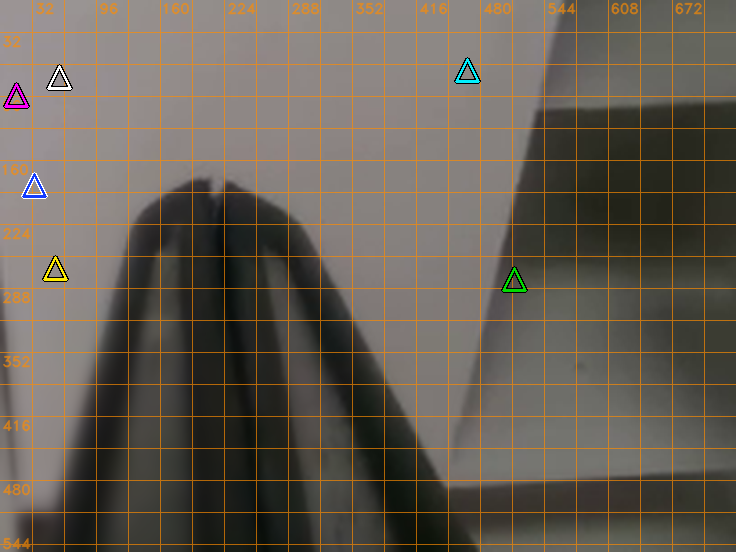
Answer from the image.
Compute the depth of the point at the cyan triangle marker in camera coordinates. 0.45 m
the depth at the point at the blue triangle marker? 0.43 m
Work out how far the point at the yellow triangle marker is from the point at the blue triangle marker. 0.04 m
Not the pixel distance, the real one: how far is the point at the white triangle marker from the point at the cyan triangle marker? 0.15 m
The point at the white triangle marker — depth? 0.40 m
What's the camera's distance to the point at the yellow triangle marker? 0.45 m
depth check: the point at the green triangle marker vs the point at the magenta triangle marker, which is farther the point at the green triangle marker
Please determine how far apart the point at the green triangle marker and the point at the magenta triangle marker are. 0.39 m
